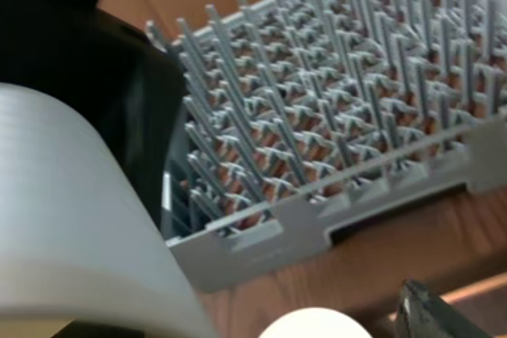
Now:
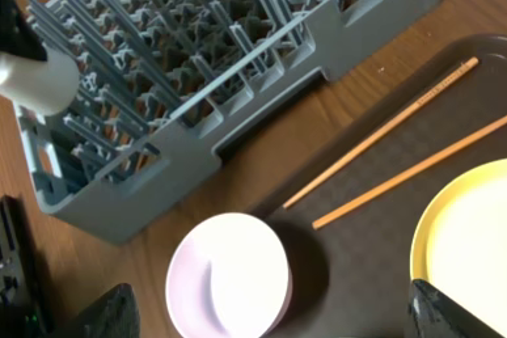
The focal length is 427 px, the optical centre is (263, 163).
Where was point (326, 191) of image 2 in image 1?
hidden
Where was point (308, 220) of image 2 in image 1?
out of view
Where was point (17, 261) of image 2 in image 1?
hidden
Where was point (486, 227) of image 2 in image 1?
out of view
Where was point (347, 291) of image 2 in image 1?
out of view
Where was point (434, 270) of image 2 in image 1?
out of view
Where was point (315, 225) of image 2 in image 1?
out of view
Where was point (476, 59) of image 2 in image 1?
out of view
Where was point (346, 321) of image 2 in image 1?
out of view
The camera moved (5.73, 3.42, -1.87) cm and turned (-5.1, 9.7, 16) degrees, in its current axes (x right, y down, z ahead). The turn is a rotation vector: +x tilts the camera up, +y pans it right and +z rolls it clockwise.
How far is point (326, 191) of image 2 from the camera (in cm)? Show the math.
Match in image 1: hidden, so can't triangulate
Estimated depth ≈ 42.2 cm
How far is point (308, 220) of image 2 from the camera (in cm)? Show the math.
Match in image 1: out of view, so can't triangulate
Estimated depth ≈ 41.7 cm
